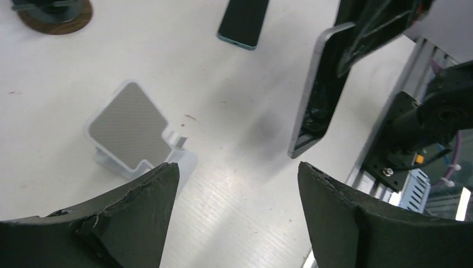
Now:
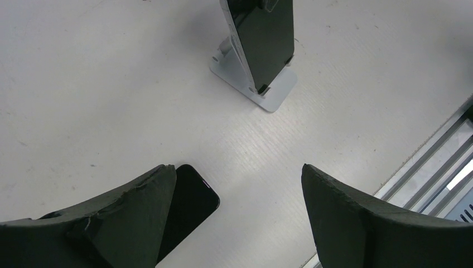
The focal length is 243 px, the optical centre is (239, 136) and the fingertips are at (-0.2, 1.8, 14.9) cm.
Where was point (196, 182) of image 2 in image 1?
out of view
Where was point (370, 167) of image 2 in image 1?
[290, 240]
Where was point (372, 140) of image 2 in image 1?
[285, 210]
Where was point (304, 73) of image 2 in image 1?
[205, 152]
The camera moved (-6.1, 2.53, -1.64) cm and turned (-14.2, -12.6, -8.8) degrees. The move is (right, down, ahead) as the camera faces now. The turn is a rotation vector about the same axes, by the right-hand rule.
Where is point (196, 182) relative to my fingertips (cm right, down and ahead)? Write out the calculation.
In image 1: out of view, so can't triangulate
Depth: about 30.0 cm
Right of the camera: about -5.4 cm
Down from the camera: about 5.8 cm
From the fingertips = (right, down, depth) - fingertips = (-5.4, 5.8, 30.0) - (-0.2, 1.8, 14.9) = (-5.2, 4.0, 15.1) cm
Is that point where the fingertips would close? no
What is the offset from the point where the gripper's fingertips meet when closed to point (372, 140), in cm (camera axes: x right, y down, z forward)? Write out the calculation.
In image 1: (285, 210)
Lens distortion: small
With the camera's turn undone = (285, 210) rotated by (14.2, 12.6, 8.8) degrees = (332, 161)
Parallax in x = 332 - 372 = -40 px
Pixels from centre = 332 - 239 = 93 px
Depth = (focal length * move right - pixels from centre * move ahead) / parallax = (243 * (-6.1) - 93 * (-1.64)) / (-40) = (-1482.3 - (-152.52)) / (-40) = -1329.78 / (-40) = 33.2 cm
Right of the camera: about 18.3 cm
Down from the camera: about 0.7 cm
From the fingertips = (right, down, depth) - fingertips = (18.3, 0.7, 33.2) - (-0.2, 1.8, 14.9) = (18.5, -1.1, 18.3) cm
Is that point where the fingertips would close? no
